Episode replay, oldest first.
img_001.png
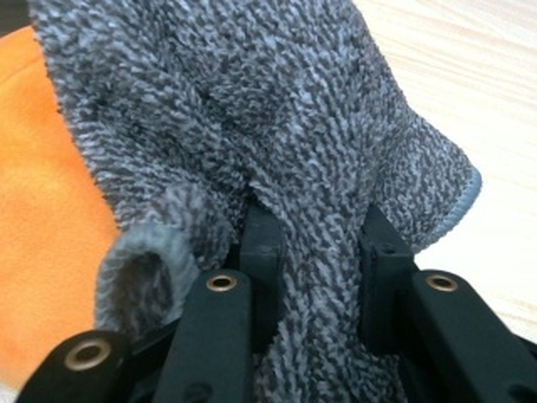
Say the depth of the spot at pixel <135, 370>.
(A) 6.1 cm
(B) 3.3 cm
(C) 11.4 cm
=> (A)
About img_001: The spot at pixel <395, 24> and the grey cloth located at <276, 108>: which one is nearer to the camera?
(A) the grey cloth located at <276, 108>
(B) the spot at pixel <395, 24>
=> (A)
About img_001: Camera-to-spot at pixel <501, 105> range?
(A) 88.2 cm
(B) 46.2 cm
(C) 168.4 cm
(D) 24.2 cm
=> (D)
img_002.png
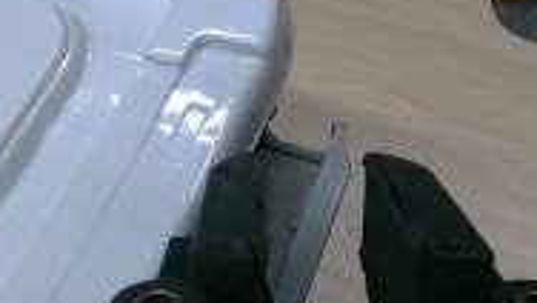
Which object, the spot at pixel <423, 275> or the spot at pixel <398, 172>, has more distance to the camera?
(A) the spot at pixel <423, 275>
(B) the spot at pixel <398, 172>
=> (B)
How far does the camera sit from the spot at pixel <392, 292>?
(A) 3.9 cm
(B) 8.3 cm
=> (B)
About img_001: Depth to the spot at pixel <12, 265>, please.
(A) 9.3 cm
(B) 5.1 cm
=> (A)
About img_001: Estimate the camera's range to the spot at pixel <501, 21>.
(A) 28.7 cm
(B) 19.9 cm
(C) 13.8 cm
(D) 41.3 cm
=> (A)
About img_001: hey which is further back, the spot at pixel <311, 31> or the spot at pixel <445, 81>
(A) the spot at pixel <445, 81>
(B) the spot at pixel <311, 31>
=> (A)
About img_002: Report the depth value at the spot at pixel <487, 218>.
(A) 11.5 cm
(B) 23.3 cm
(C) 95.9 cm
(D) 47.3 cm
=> (B)
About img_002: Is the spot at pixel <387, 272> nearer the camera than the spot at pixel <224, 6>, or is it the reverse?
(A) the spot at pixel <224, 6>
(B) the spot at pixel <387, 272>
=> (B)
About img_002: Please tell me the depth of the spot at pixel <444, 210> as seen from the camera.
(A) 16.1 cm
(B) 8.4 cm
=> (B)
